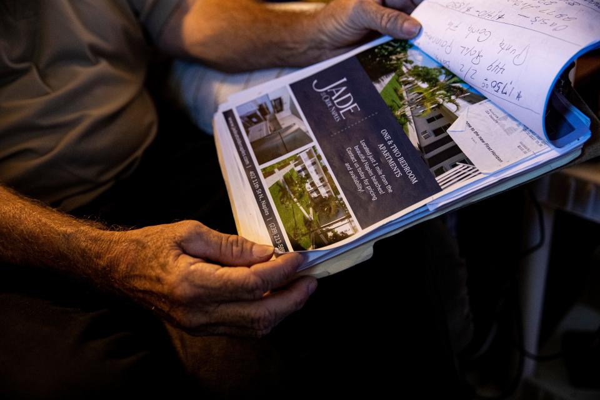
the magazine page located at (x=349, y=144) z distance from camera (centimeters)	42.0
